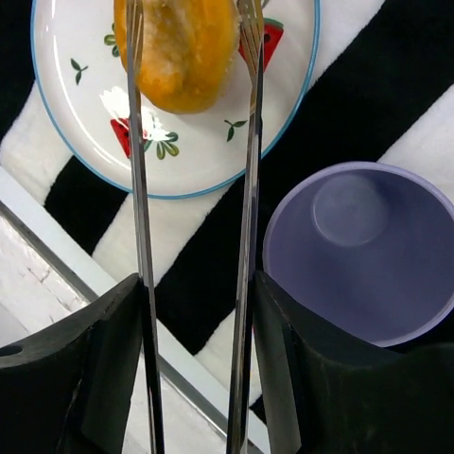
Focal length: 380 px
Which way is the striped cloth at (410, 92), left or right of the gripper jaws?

right

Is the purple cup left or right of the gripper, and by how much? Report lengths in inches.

4 inches right

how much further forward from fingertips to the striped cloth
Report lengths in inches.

approx. 5 inches

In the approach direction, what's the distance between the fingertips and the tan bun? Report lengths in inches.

approx. 5 inches

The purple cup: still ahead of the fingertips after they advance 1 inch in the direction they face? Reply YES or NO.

YES

